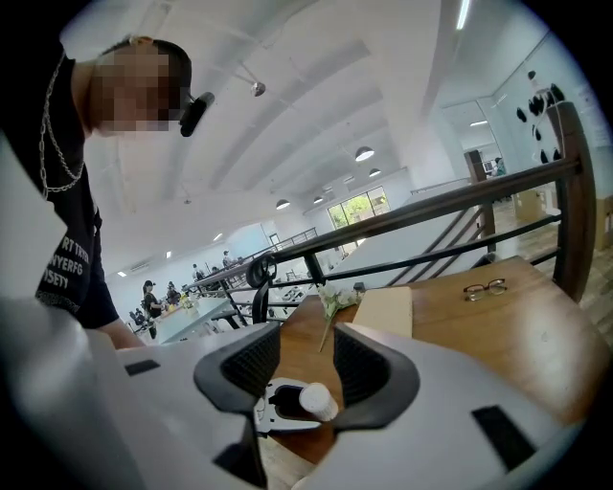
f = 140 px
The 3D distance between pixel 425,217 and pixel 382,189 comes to 5.86 m.
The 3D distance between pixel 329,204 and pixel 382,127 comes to 3.44 m.
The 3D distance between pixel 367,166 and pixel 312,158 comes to 2.43 m.
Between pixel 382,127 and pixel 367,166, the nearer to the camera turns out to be pixel 382,127.
